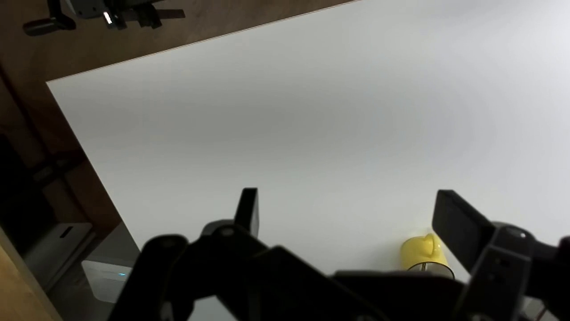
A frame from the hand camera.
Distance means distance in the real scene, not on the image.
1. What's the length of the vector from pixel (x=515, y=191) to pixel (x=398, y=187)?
22.1cm
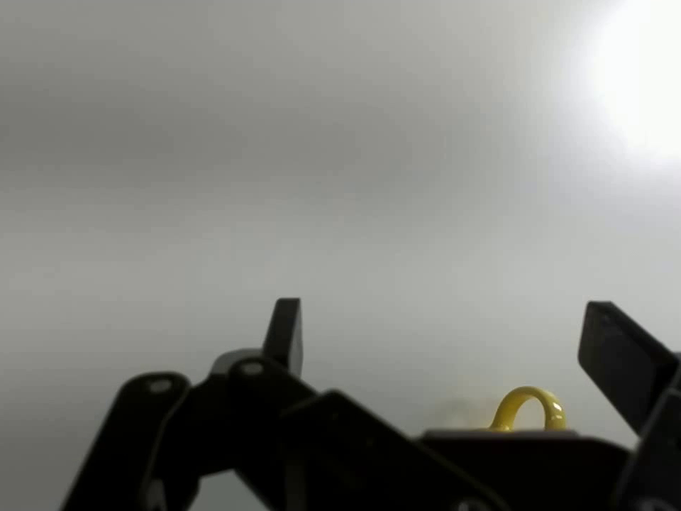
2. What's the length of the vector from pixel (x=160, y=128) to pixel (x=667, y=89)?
47.4cm
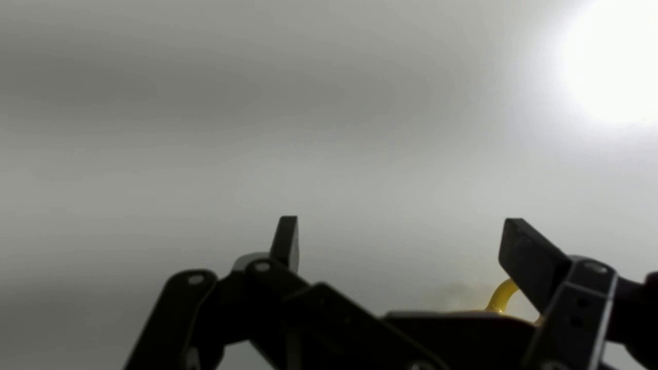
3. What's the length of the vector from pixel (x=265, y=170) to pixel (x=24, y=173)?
15.8cm
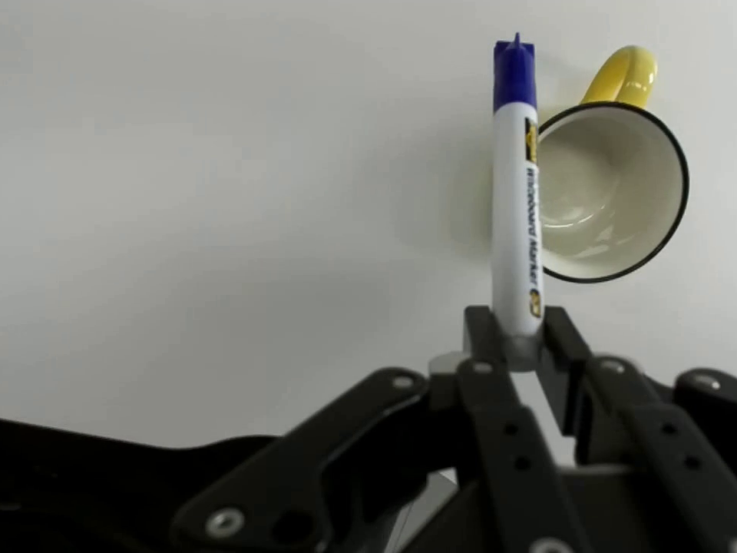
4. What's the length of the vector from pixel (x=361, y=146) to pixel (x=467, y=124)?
7.0cm
